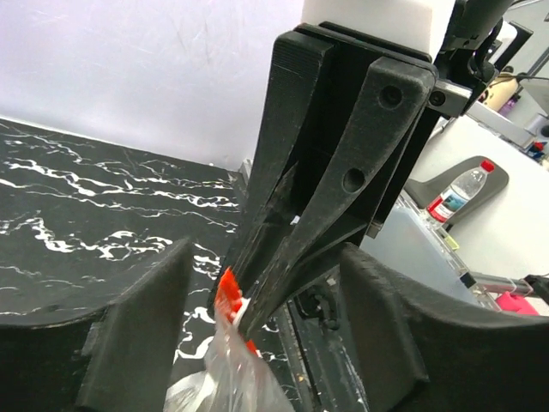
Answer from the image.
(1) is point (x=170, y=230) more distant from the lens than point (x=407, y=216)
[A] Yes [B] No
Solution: B
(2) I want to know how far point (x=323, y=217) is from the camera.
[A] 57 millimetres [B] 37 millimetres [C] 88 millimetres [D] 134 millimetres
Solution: D
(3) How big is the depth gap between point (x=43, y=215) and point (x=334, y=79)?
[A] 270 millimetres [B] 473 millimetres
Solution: A
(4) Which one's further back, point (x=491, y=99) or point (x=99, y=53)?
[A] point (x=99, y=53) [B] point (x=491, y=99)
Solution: B
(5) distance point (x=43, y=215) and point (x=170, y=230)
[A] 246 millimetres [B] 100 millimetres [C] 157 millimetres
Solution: C
